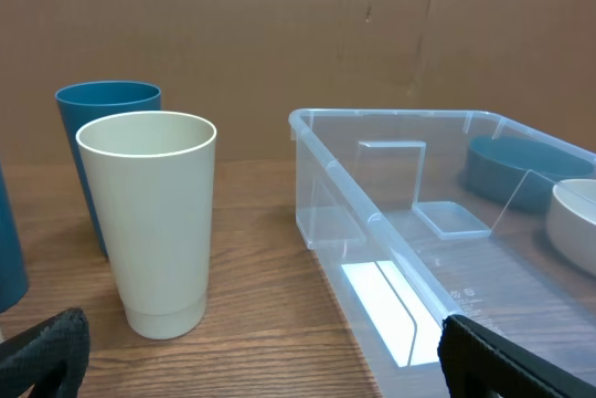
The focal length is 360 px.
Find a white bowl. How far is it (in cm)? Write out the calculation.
Location: (583, 213)
Opposite edges: (582, 179), (582, 268)
Span in pixels = 268 - 179 = 89 px
Real span ~ 8.8 cm
Depth = focal length * real span / span in pixels = 360 * 8.8 / 89 = 35.6 cm
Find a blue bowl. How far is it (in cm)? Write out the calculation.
Location: (502, 156)
Opposite edges: (516, 208), (536, 142)
Span in pixels = sqrt((536 - 516)**2 + (208 - 142)**2) = 69 px
Real span ~ 7.8 cm
Depth = focal length * real span / span in pixels = 360 * 7.8 / 69 = 40.7 cm
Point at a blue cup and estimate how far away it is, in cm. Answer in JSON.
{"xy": [85, 106], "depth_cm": 28.7}
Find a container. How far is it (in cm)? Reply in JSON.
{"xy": [428, 242], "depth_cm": 42.9}
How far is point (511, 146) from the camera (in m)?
0.422
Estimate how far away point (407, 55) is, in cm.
58.4
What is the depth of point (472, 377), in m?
0.081
